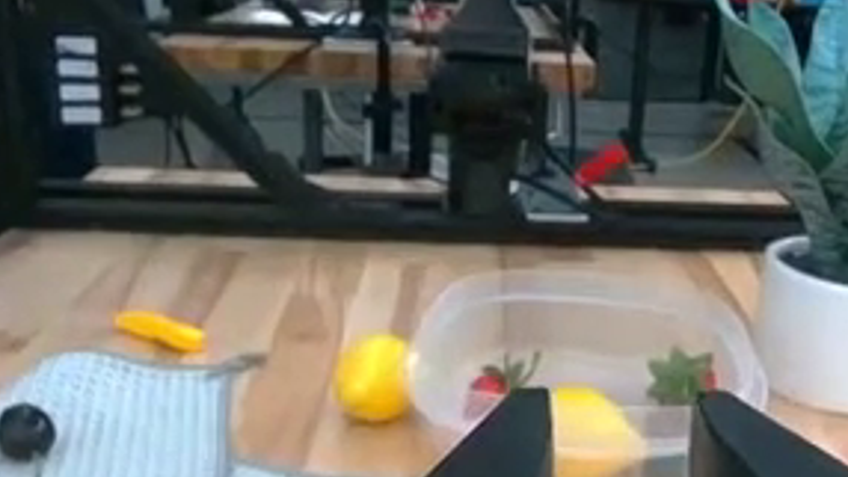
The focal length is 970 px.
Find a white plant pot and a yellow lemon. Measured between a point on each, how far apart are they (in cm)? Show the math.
White plant pot: pixel (843, 339), depth ≈ 51.2 cm
Yellow lemon: pixel (369, 374), depth ≈ 46.8 cm
Gap in the image plane ≈ 24.3 cm
Depth gap = 51.2 − 46.8 = 4.4 cm
Distance = √(gap in the image plane² + depth gap²) = √(24.3² + 4.4²) = 24.7 cm
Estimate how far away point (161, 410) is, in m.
0.475
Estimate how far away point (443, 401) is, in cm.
43.9
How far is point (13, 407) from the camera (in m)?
0.425
